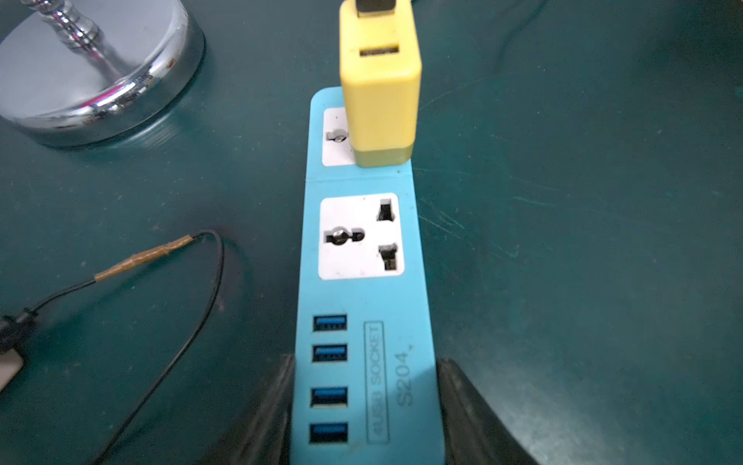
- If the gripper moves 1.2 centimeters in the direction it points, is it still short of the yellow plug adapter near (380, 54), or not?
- Yes
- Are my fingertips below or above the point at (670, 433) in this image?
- Above
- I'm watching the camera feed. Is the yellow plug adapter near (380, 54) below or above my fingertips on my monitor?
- Above
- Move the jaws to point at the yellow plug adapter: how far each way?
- Right: 0.4 centimeters, then up: 9.6 centimeters
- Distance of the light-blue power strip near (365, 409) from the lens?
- About 7.1 centimeters
